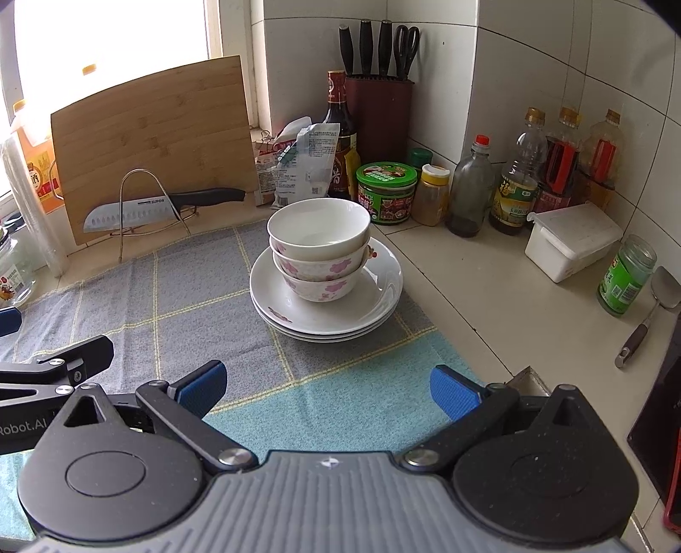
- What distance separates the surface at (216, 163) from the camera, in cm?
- 47.8 cm.
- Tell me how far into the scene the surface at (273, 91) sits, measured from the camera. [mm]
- 505 mm.
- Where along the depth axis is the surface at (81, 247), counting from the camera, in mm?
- 511 mm.
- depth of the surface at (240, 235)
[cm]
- 51.1 cm.
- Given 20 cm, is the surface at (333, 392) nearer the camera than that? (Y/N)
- N.
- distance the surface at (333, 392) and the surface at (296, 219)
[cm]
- 19.8 cm.
